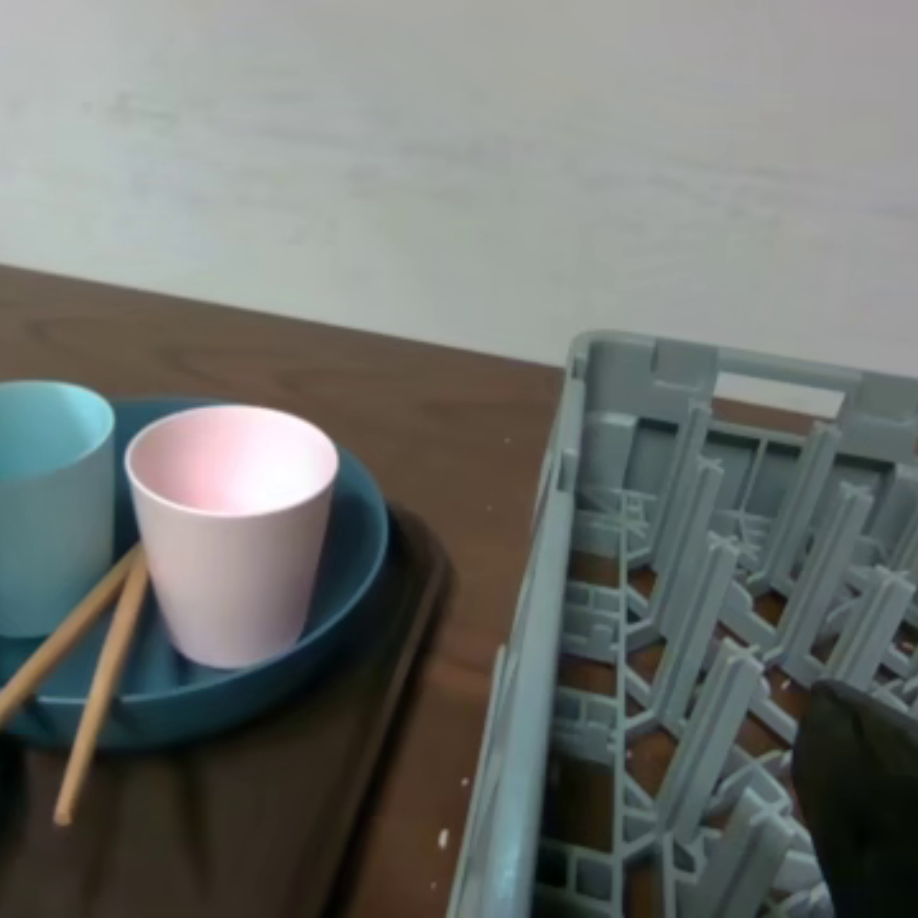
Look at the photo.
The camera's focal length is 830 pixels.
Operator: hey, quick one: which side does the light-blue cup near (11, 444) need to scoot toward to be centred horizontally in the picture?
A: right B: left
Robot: A
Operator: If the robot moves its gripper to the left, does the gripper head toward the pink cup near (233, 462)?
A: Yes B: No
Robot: A
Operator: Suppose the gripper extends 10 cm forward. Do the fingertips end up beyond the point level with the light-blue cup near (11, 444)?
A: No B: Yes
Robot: A
